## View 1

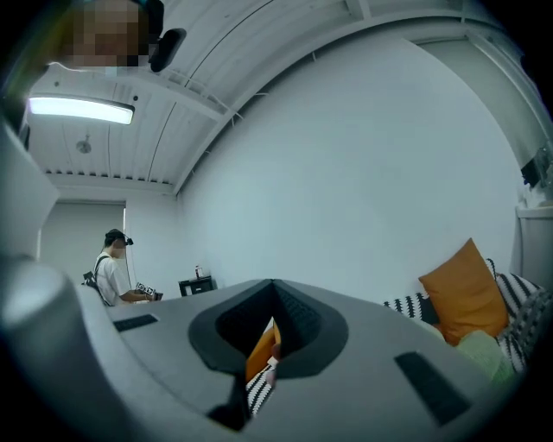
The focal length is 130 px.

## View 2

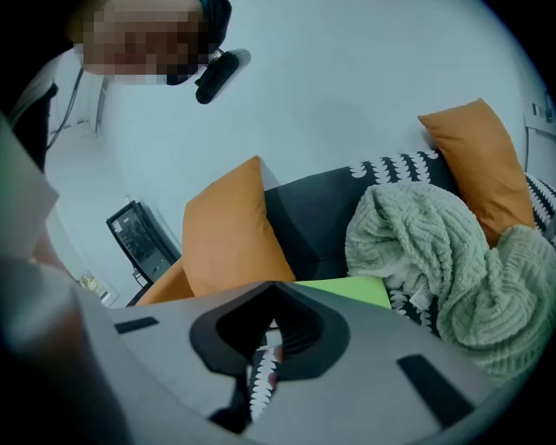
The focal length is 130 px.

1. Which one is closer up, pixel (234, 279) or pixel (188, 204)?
pixel (234, 279)
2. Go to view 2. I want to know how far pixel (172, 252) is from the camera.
45.1 in
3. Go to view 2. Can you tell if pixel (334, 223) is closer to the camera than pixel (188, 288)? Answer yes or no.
yes
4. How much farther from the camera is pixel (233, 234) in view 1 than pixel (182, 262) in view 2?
30.4 in
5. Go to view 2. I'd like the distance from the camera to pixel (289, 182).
19.0 in
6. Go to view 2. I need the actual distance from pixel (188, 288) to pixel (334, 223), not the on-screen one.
27.2 in
